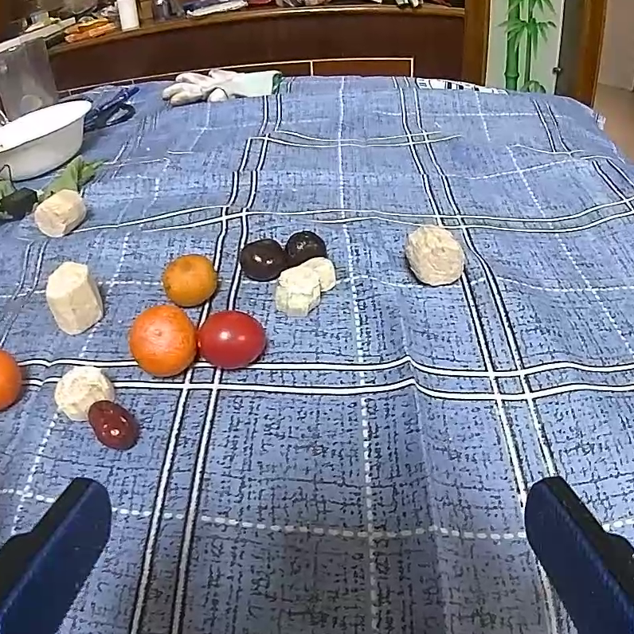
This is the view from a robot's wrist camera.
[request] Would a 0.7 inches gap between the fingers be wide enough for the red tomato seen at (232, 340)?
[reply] no
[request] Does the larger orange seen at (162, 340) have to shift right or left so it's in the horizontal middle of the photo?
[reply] right
